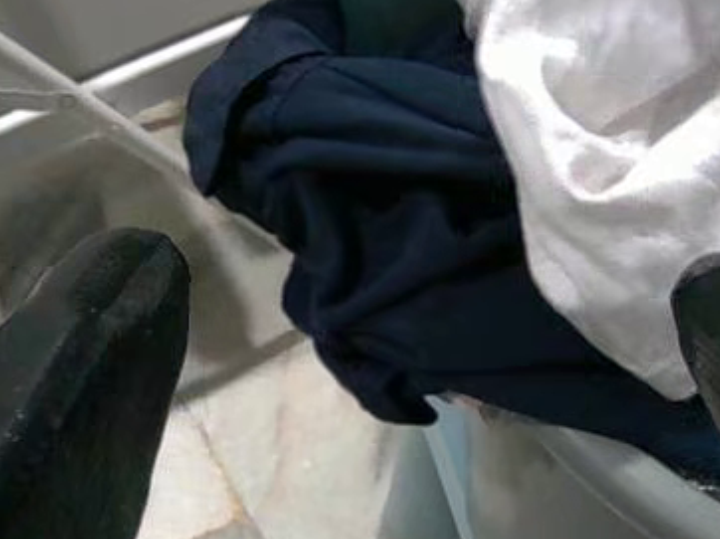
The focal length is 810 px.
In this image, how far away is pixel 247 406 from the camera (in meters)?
0.953

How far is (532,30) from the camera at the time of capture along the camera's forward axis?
0.221 metres

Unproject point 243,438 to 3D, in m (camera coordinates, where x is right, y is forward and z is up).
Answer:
(-0.129, 0.929, -0.190)

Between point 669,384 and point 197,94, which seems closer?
point 669,384

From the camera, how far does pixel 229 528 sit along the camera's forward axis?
869 mm

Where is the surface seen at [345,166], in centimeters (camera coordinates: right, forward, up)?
(-0.4, 25.7, 3.3)

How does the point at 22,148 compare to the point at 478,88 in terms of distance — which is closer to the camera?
the point at 478,88

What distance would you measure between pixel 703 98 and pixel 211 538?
2.496 ft

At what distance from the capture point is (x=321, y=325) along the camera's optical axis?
28.4cm

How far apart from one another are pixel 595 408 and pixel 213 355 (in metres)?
0.800

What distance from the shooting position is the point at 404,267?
0.254 metres

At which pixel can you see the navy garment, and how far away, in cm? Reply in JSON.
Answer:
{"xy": [394, 237], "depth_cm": 25.9}

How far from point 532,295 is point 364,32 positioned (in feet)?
0.692

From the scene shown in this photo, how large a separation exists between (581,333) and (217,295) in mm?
863

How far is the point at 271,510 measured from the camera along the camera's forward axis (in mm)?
879

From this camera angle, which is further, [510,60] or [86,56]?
[86,56]

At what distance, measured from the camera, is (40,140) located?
0.664 m

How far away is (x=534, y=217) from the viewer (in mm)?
205
